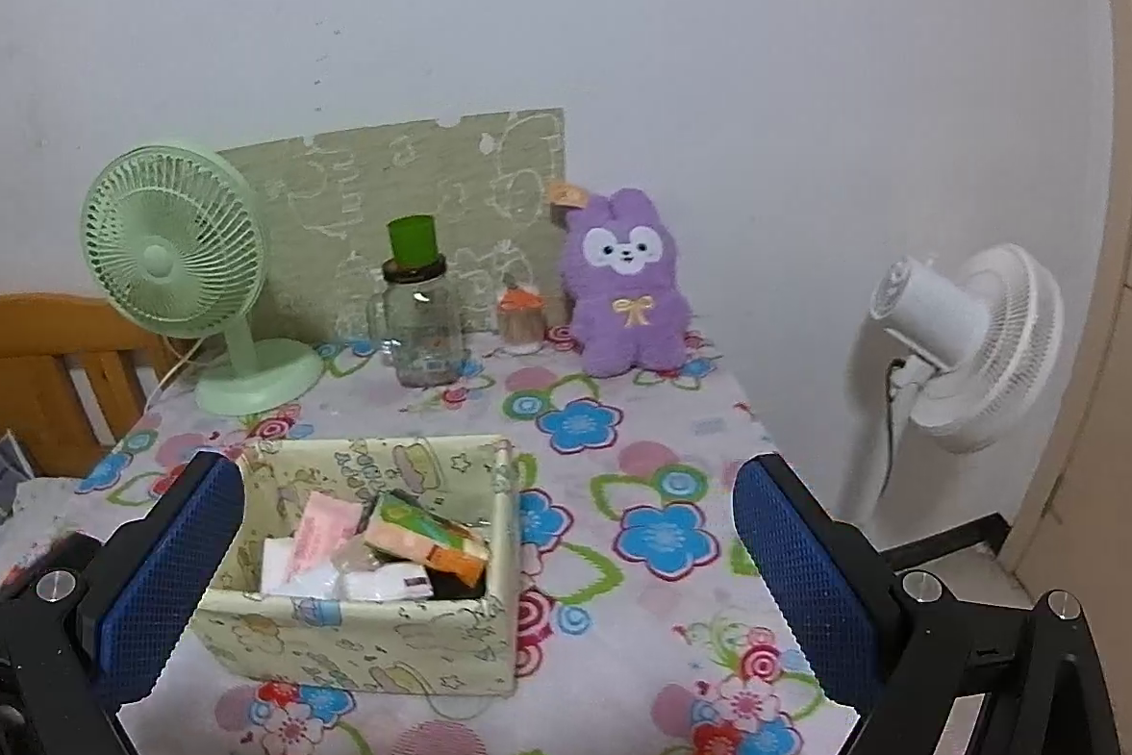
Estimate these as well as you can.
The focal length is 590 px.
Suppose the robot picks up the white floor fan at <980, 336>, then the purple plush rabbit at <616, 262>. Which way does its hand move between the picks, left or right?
left
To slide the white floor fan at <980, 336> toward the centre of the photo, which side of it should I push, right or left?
right
